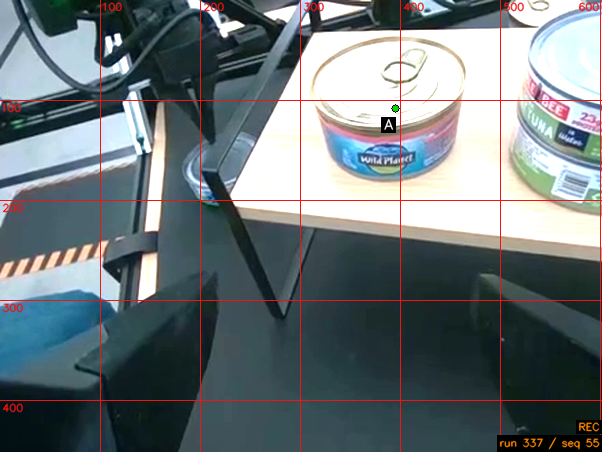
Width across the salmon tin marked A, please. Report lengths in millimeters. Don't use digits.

Seventy-seven millimetres.

